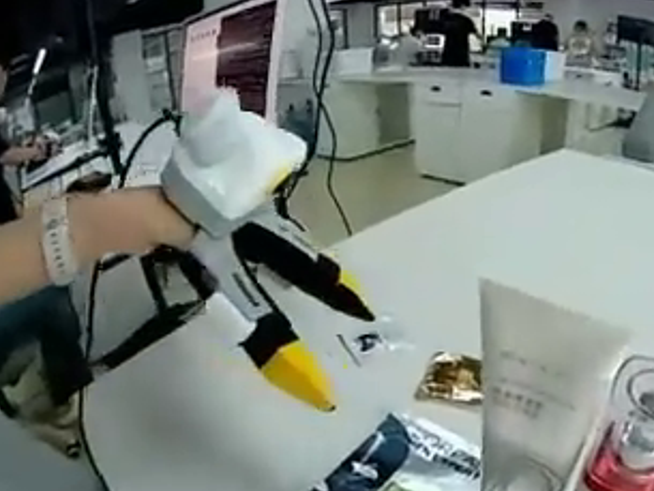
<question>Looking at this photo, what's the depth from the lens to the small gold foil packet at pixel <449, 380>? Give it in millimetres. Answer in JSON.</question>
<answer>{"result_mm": 363}</answer>
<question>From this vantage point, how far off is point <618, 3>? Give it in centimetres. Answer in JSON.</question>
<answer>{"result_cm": 429.2}</answer>
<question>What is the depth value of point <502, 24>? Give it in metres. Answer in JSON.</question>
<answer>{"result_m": 5.153}</answer>
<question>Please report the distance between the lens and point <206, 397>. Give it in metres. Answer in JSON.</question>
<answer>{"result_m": 0.400}</answer>
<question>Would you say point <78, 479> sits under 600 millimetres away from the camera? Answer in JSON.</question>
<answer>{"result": true}</answer>
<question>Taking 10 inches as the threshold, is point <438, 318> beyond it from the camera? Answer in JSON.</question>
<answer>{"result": true}</answer>
